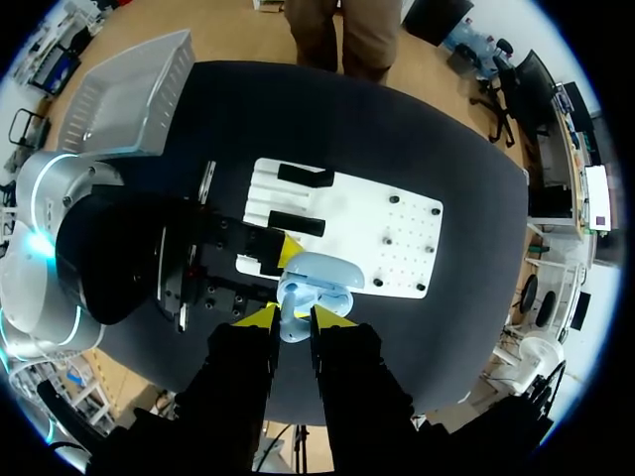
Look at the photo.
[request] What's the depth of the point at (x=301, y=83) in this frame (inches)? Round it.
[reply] around 11 inches
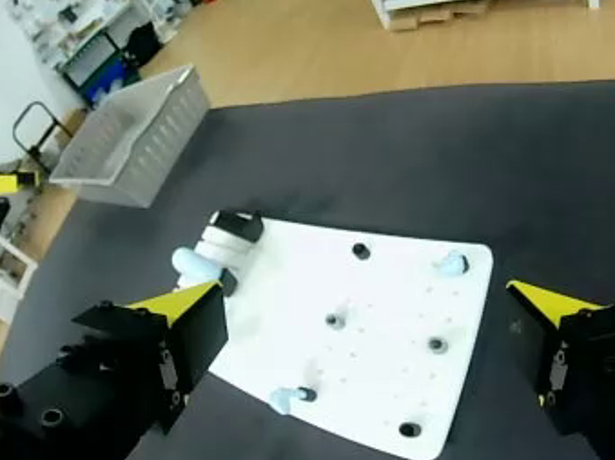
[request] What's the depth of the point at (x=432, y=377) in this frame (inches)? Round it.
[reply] around 9 inches
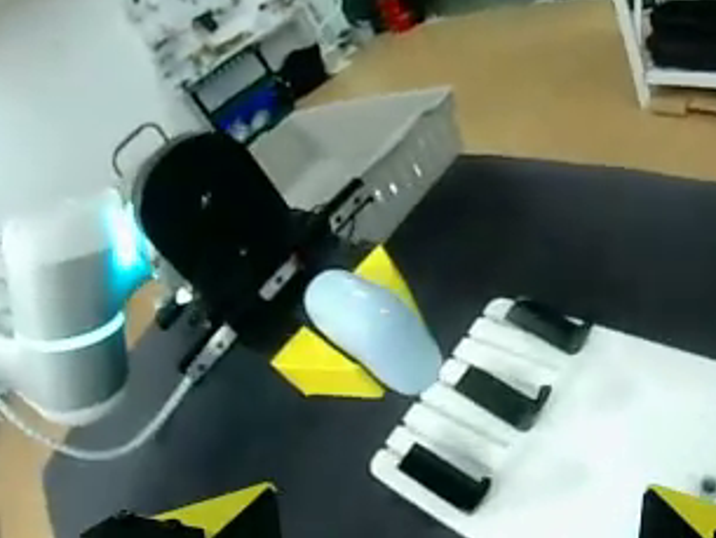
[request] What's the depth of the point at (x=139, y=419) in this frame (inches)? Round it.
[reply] around 21 inches
